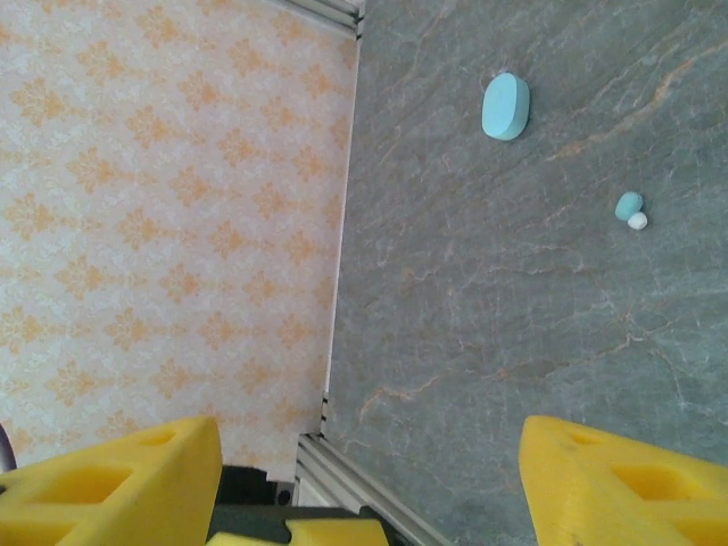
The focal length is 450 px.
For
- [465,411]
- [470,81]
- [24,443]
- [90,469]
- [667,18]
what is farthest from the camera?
[24,443]

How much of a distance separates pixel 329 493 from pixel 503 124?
56.8 centimetres

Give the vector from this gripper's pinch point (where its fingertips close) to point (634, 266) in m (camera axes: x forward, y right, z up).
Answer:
(0.233, 0.196, 0.037)

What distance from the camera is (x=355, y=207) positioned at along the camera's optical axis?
670 mm

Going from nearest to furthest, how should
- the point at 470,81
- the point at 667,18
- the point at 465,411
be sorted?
the point at 667,18
the point at 465,411
the point at 470,81

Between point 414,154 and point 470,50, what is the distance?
0.132m

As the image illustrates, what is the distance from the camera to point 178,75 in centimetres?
63.8

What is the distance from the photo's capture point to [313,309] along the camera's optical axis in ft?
2.543

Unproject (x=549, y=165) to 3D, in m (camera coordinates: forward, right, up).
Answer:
(0.393, 0.161, 0.092)

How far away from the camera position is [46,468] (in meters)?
0.068

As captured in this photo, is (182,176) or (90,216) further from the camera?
(182,176)

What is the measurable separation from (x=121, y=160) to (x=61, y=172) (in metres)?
0.071

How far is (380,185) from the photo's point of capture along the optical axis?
0.620 m

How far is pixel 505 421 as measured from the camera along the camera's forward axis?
41.3 cm

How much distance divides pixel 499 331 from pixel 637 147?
19.5 cm

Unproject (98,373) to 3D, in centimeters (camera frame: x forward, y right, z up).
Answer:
(60.4, -37.0, -14.3)

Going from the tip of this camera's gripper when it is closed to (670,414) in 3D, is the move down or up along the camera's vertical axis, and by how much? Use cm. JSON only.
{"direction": "down", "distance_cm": 6.4}

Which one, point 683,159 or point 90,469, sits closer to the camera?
point 90,469

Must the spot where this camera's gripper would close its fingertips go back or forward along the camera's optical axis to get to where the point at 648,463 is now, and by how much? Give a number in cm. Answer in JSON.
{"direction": "back", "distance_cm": 2.3}

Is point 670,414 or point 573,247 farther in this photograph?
point 573,247

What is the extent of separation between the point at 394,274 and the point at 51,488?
51.7 centimetres

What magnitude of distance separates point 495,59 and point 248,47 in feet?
1.365

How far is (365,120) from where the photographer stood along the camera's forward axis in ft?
2.188

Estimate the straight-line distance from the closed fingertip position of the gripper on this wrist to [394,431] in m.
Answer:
0.489

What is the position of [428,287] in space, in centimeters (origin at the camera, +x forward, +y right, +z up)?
(51.9, 6.9, -2.1)

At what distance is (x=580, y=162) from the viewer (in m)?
0.369

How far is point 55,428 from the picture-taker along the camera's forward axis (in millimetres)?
580
